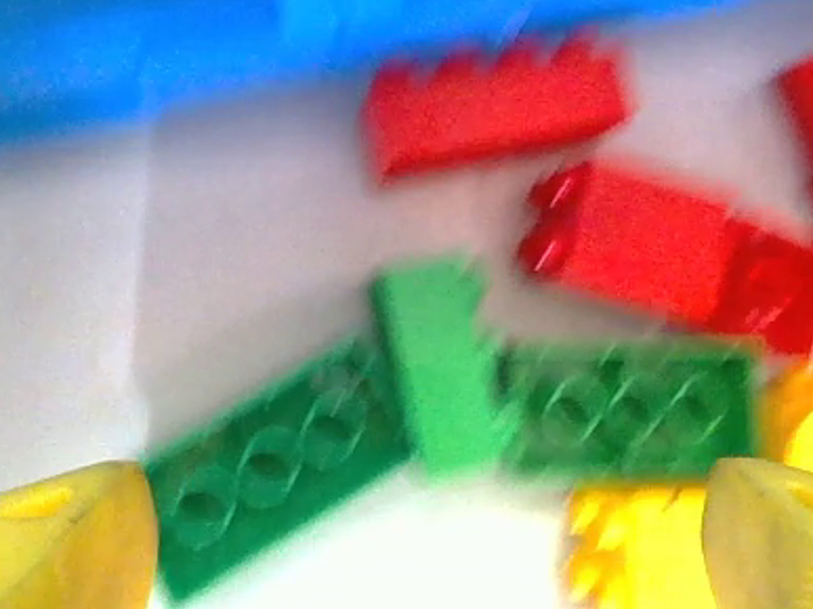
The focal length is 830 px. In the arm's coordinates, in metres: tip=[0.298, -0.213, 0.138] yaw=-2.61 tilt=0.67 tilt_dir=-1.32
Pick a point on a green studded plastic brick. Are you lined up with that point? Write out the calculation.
Green studded plastic brick: at (318, 437)
Where the gripper would land if it went straight down: (337, 432)
Offset right in the picture ≈ -0.004 m
Offset up in the picture ≈ -0.001 m
Picture right, in the arm's axes = (cos(yaw), sin(yaw)) = (cos(-2.61), sin(-2.61)) = (-0.862, -0.507)
Picture up, in the arm's axes = (-sin(yaw), cos(yaw)) = (0.507, -0.862)
Move = offset right × picture right + offset up × picture up = -0.004 × (-0.862, -0.507) + (-0.001) × (0.507, -0.862) = (0.003, 0.003) m
New position = tip + move = (0.298, -0.213) + (0.003, 0.003) = (0.301, -0.210) m
Distance to move = √(0.003² + 0.003²) = 0.004 m
Lined up (within 0.02 m)? 0.004 < 0.02, so yes
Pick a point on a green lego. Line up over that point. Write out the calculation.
Green lego: at (425, 301)
Where the gripper would land if it went straight down: (337, 432)
Offset right in the picture ≈ 0.018 m
Offset up in the picture ≈ 0.029 m
Picture right, in the arm's axes = (cos(yaw), sin(yaw)) = (cos(-2.61), sin(-2.61)) = (-0.862, -0.507)
Picture up, in the arm's axes = (-sin(yaw), cos(yaw)) = (0.507, -0.862)
Move = offset right × picture right + offset up × picture up = 0.018 × (-0.862, -0.507) + 0.029 × (0.507, -0.862) = (-0.001, -0.034) m
New position = tip + move = (0.298, -0.213) + (-0.001, -0.034) = (0.297, -0.247) m
Distance to move = √((-0.001)² + (-0.034)²) = 0.034 m
Lined up to begin with (within 0.02 m)? 0.034 ≥ 0.02, so no
